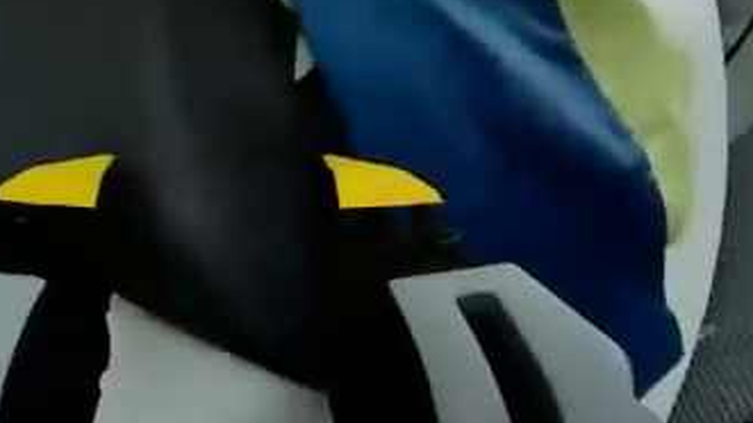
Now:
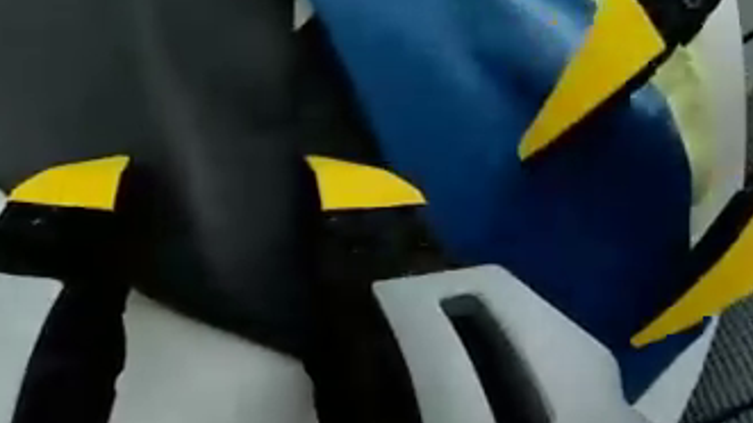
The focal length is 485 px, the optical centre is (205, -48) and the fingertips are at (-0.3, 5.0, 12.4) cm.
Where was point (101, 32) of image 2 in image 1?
[114, 78]
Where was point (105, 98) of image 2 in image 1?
[118, 138]
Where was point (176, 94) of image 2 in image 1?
[184, 134]
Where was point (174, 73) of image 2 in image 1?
[183, 116]
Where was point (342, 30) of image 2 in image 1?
[340, 78]
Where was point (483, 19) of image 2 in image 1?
[473, 71]
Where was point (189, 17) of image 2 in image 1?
[199, 65]
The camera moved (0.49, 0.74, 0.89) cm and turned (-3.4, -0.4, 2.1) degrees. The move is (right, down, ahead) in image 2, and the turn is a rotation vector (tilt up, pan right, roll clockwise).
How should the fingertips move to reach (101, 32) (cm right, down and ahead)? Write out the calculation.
Same point in image 1: (114, 78)
Lens distortion: small
Without the rotation = (114, 78) rotated by (3.4, 0.4, -2.1) degrees = (123, 51)
Disparity in x = 123 - 101 = 22 px
Pixels from centre = 123 - 205 = -82 px
Depth = (focal length * move right - pixels from centre * move ahead) / disparity = (485 * 0.49 - (-82) * 0.89) / 22 = (237.65 - (-72.98)) / 22 = 310.63 / 22 = 14.1 cm
Right of the camera = (x - centre x) * depth / focal length = (101 - 205) * 14.1 / 485 = -3.0 cm
Down from the camera = (y - centre y) * depth / focal length = (32 - (-48)) * 14.1 / 485 = 2.3 cm
Offset = (right, down, depth) - fingertips = (-3.0, 2.3, 14.1) - (-0.3, 5.0, 12.4) = (-2.7, -2.7, 1.7) cm
Would closing now pinch that exact spot? no
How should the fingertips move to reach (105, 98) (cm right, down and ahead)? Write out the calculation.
Same point in image 1: (118, 138)
Lens distortion: small
Without the rotation = (118, 138) rotated by (3.4, 0.4, -2.1) degrees = (129, 108)
Disparity in x = 129 - 105 = 24 px
Pixels from centre = 129 - 205 = -76 px
Depth = (focal length * move right - pixels from centre * move ahead) / disparity = (485 * 0.49 - (-76) * 0.89) / 24 = (237.65 - (-67.64)) / 24 = 305.29 / 24 = 12.7 cm
Right of the camera ~ -2.8 cm
Down from the camera ~ 4.1 cm
Offset = (right, down, depth) - fingertips = (-2.8, 4.1, 12.7) - (-0.3, 5.0, 12.4) = (-2.5, -0.9, 0.3) cm
Would closing now pinch that exact spot? maybe
